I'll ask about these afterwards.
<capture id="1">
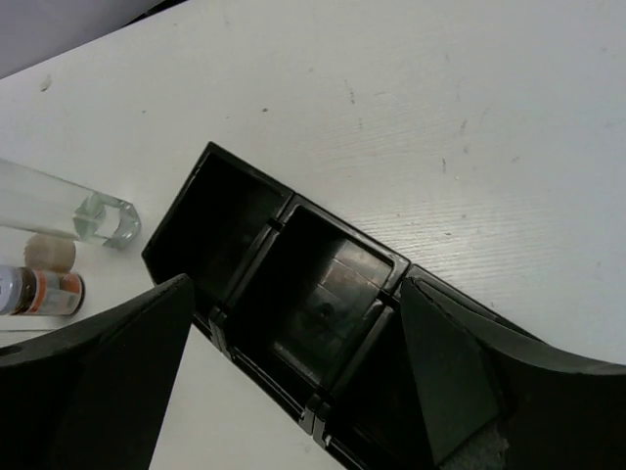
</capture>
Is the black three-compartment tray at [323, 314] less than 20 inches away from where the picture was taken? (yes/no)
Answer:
yes
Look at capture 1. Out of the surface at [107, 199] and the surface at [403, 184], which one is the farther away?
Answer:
the surface at [107, 199]
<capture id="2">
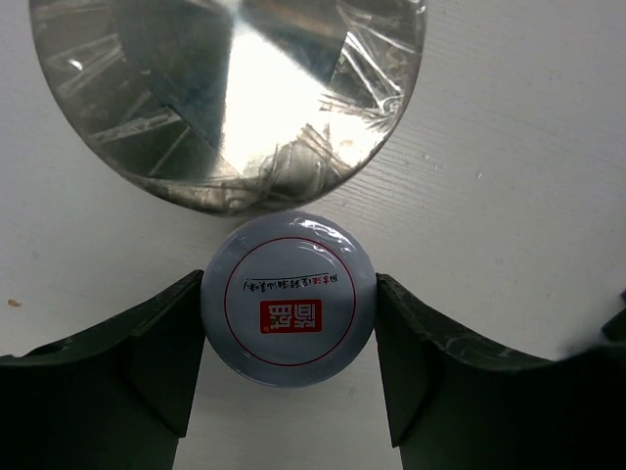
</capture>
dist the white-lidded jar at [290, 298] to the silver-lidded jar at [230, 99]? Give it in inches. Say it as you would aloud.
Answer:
three inches
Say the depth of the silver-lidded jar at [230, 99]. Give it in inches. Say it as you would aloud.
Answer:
three inches
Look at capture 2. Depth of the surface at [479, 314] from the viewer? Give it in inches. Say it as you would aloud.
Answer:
nine inches
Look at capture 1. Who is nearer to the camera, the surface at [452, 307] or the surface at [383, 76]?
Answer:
the surface at [452, 307]
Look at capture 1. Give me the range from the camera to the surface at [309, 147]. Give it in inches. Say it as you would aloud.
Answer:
seventeen inches
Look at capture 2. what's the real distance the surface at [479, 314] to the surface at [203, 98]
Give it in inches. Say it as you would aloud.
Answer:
nine inches
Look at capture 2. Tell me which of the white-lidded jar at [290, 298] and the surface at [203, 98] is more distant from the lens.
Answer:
the white-lidded jar at [290, 298]
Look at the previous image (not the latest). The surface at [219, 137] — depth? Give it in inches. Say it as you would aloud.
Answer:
nineteen inches
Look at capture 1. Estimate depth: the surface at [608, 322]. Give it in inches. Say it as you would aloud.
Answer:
twelve inches
